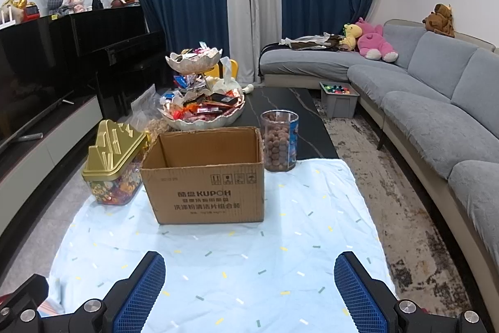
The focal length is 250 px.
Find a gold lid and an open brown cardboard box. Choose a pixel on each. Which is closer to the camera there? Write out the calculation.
Gold lid: pixel (114, 163), depth ≈ 54.4 cm
Open brown cardboard box: pixel (205, 180), depth ≈ 45.4 cm
Depths: 45.4 < 54.4
Closer to the camera: open brown cardboard box
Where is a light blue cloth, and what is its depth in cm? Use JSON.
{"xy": [238, 270], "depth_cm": 43.9}
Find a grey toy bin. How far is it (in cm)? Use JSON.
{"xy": [339, 99], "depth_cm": 176.2}
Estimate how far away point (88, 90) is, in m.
1.64
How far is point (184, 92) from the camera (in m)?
1.06
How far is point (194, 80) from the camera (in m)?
1.14
